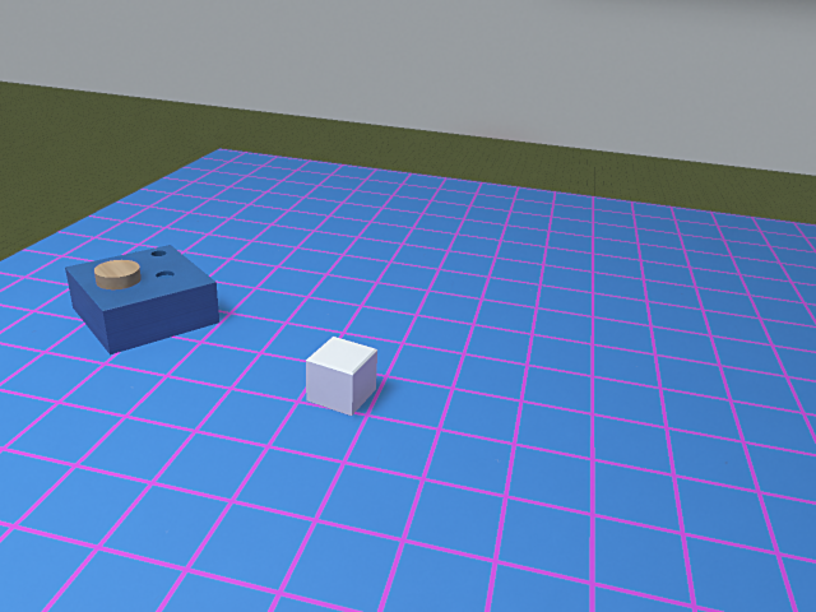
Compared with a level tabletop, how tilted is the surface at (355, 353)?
0 degrees
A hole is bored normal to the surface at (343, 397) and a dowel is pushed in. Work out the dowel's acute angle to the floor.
0 degrees
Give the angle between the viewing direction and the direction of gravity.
62 degrees
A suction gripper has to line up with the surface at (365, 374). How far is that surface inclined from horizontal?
90 degrees
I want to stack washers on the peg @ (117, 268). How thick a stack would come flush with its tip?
10 millimeters
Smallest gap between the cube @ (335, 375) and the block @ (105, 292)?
114 millimeters
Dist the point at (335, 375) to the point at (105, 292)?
187 millimeters
